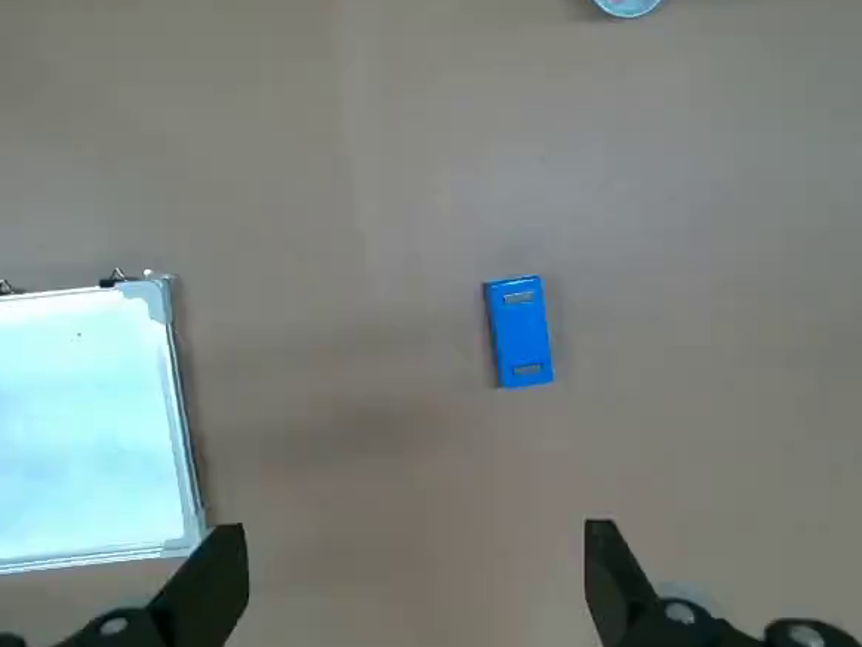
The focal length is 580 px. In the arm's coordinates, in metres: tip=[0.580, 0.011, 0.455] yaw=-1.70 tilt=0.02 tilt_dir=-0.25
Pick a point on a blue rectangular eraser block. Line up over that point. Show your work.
Blue rectangular eraser block: pixel (514, 299)
Spot straight below the gripper: (444, 336)
Gap right in the image ≈ 0.070 m
Gap up in the image ≈ 0.039 m
Image right, in the arm's axes = (cos(yaw), sin(yaw)) = (cos(-1.70), sin(-1.70)) = (-0.129, -0.992)
Image up, in the arm's axes = (-sin(yaw), cos(yaw)) = (0.992, -0.129)
Move = gap right × image right + gap up × image up = 0.070 × (-0.129, -0.992) + 0.039 × (0.992, -0.129) = (0.030, -0.074) m
Target = tip + move = (0.580, 0.011) + (0.030, -0.074) = (0.610, -0.063) m
Length of the move = √(0.030² + (-0.074)²) = 0.080 m
Already lined up (within 0.02 m)? 0.080 ≥ 0.02, so no
